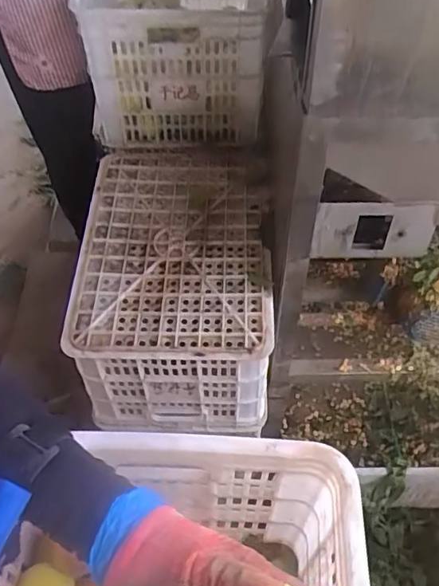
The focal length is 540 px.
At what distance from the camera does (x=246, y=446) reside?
47.2cm

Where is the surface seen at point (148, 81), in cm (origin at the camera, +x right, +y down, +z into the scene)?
(-13.3, -39.6, 107.9)

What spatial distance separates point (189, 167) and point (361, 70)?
0.53 metres

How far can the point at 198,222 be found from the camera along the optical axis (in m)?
1.06

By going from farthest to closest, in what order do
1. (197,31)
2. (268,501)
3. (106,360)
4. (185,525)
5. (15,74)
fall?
1. (15,74)
2. (197,31)
3. (106,360)
4. (268,501)
5. (185,525)

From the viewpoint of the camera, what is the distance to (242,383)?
0.94 meters

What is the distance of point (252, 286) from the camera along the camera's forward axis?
95.9 centimetres

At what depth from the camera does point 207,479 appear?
0.53 meters

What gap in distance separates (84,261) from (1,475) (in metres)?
0.69

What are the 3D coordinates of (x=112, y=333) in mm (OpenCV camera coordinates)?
(-177, 69, 904)

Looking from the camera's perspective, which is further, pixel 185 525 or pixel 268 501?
pixel 268 501

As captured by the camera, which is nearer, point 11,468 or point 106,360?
point 11,468

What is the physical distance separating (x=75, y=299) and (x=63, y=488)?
61.7 cm

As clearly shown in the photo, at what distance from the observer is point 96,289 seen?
0.96m

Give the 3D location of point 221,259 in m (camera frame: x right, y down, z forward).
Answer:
(0.005, -0.059, 1.006)

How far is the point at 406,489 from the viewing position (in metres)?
1.19

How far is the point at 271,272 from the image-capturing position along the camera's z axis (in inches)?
38.98

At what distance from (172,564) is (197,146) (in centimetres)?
94.6

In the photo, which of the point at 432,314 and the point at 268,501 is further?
the point at 432,314

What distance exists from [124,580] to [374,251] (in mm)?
695

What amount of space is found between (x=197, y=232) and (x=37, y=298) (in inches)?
36.08

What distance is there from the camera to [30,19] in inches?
47.67

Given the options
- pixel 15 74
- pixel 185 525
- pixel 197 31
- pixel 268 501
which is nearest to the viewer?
pixel 185 525
